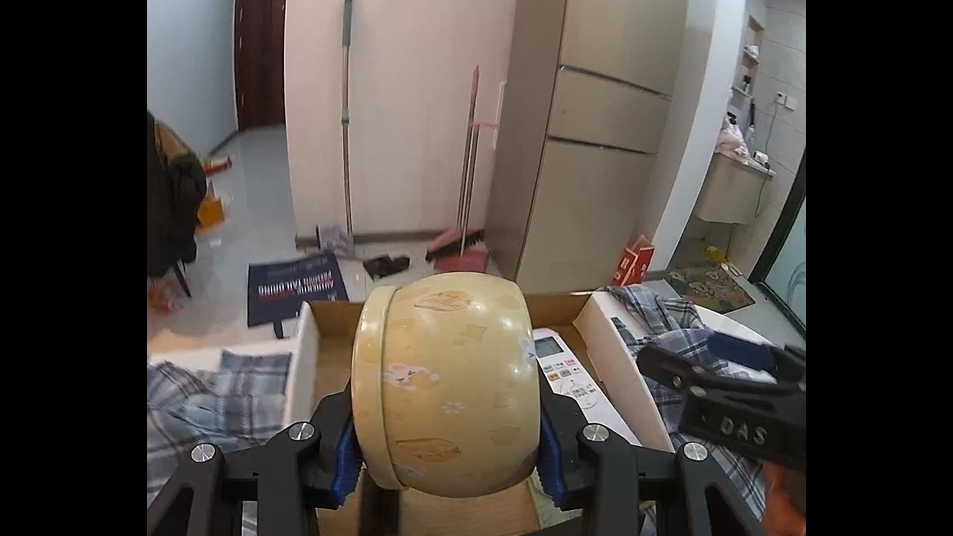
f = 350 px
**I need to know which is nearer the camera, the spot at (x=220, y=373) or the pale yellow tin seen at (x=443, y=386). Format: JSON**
{"value": "pale yellow tin seen at (x=443, y=386)"}

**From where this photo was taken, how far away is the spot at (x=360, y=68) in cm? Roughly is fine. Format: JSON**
{"value_cm": 118}

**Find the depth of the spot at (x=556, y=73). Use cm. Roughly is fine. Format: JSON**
{"value_cm": 97}

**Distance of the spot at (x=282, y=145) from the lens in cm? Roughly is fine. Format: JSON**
{"value_cm": 282}

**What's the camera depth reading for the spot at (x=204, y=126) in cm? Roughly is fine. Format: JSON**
{"value_cm": 231}

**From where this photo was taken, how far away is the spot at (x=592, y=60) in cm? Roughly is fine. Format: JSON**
{"value_cm": 94}

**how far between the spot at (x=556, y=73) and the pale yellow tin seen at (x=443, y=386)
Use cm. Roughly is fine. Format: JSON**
{"value_cm": 114}

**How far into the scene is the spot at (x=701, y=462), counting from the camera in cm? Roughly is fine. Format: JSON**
{"value_cm": 6}

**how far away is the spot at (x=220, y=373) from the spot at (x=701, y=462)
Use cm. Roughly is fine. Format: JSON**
{"value_cm": 30}

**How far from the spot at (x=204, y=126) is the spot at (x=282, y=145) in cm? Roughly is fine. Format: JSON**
{"value_cm": 86}

